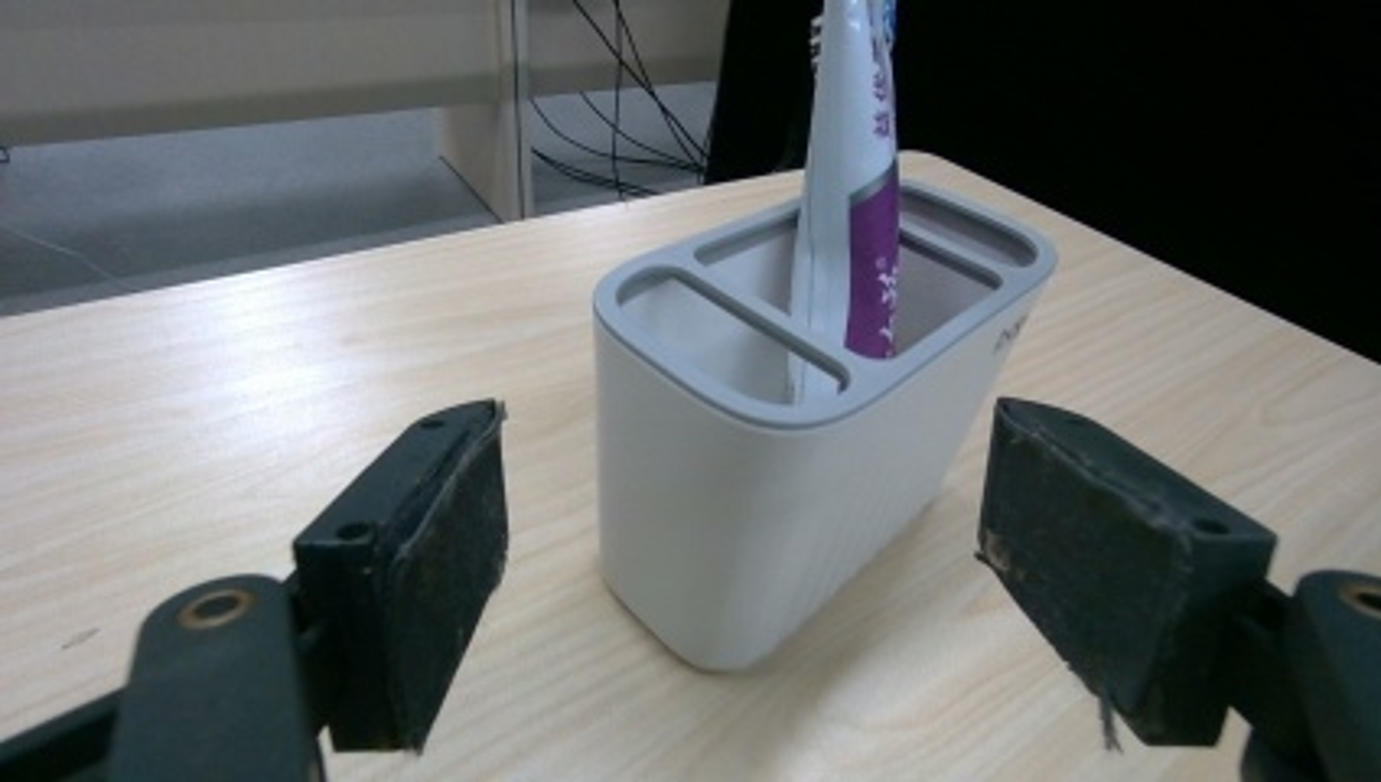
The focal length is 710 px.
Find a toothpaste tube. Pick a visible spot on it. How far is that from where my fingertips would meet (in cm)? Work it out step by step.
Where the fingertips would meet: pixel (751, 438), depth ~ 11.4 cm
Toothpaste tube: pixel (845, 223), depth ~ 21.2 cm
Ahead = object depth - fingertip depth = 21.2 - 11.4 = 9.8 cm
Right of the fingertips ~ 3.7 cm
Down from the fingertips ~ -5.8 cm
Distance = sqrt(ahead**2 + right**2 + down**2) = sqrt(9.8**2 + 3.7**2 + (-5.8)**2) = 12.0 cm
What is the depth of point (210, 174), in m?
1.88
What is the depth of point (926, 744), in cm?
21.5
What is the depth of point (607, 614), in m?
0.24
